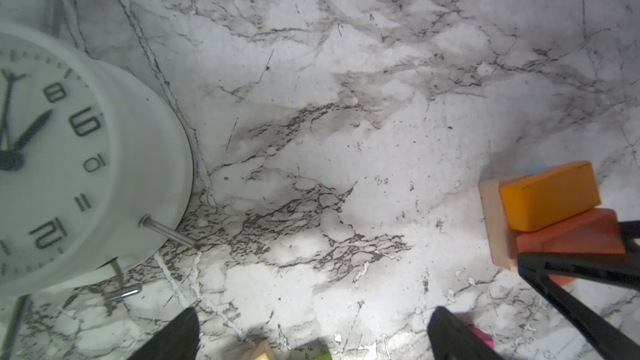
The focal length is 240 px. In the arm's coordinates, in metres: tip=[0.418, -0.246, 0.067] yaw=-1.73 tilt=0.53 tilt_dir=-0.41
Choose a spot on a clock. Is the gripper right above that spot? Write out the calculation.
Clock: at (57, 161)
Going straight down, the gripper lands at: (296, 274)
Error right in the picture ≈ -0.105 m
Error up in the picture ≈ 0.061 m
Picture right, in the arm's axes = (cos(yaw), sin(yaw)) = (cos(-1.73), sin(-1.73)) = (-0.159, -0.987)
Picture up, in the arm's axes = (-sin(yaw), cos(yaw)) = (0.987, -0.159)
Move = error right * picture right + error up * picture up = -0.105 * (-0.159, -0.987) + 0.061 * (0.987, -0.159) = (0.077, 0.094) m
Goal = tip + move = (0.418, -0.246) + (0.077, 0.094) = (0.495, -0.152) m
Length of the move = sqrt(0.077^2 + 0.094^2) = 0.122 m
Lined up (within 0.02 m)? 0.122 >= 0.02, so no
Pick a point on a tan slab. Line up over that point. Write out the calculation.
Tan slab: at (495, 222)
Going straight down, the gripper lands at: (296, 274)
Error right in the picture ≈ 0.139 m
Error up in the picture ≈ 0.031 m
Picture right, in the arm's axes = (cos(yaw), sin(yaw)) = (cos(-1.73), sin(-1.73)) = (-0.159, -0.987)
Picture up, in the arm's axes = (-sin(yaw), cos(yaw)) = (0.987, -0.159)
Move = error right * picture right + error up * picture up = 0.139 * (-0.159, -0.987) + 0.031 * (0.987, -0.159) = (0.008, -0.142) m
Goal = tip + move = (0.418, -0.246) + (0.008, -0.142) = (0.426, -0.388) m
Length of the move = sqrt(0.008^2 + (-0.142)^2) = 0.142 m
Lined up already (within 0.02 m)? 0.142 >= 0.02, so no
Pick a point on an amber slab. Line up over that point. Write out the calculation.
Amber slab: at (549, 196)
Going straight down, the gripper lands at: (296, 274)
Error right in the picture ≈ 0.156 m
Error up in the picture ≈ 0.048 m
Picture right, in the arm's axes = (cos(yaw), sin(yaw)) = (cos(-1.73), sin(-1.73)) = (-0.159, -0.987)
Picture up, in the arm's axes = (-sin(yaw), cos(yaw)) = (0.987, -0.159)
Move = error right * picture right + error up * picture up = 0.156 * (-0.159, -0.987) + 0.048 * (0.987, -0.159) = (0.023, -0.162) m
Goal = tip + move = (0.418, -0.246) + (0.023, -0.162) = (0.441, -0.408) m
Length of the move = sqrt(0.023^2 + (-0.162)^2) = 0.164 m
Lined up already (within 0.02 m)? 0.164 >= 0.02, so no
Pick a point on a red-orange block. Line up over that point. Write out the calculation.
Red-orange block: at (567, 238)
Going straight down, the gripper lands at: (296, 274)
Error right in the picture ≈ 0.160 m
Error up in the picture ≈ 0.025 m
Picture right, in the arm's axes = (cos(yaw), sin(yaw)) = (cos(-1.73), sin(-1.73)) = (-0.159, -0.987)
Picture up, in the arm's axes = (-sin(yaw), cos(yaw)) = (0.987, -0.159)
Move = error right * picture right + error up * picture up = 0.160 * (-0.159, -0.987) + 0.025 * (0.987, -0.159) = (-0.001, -0.162) m
Goal = tip + move = (0.418, -0.246) + (-0.001, -0.162) = (0.417, -0.408) m
Length of the move = sqrt((-0.001)^2 + (-0.162)^2) = 0.162 m
Lined up already (within 0.02 m)? 0.162 >= 0.02, so no
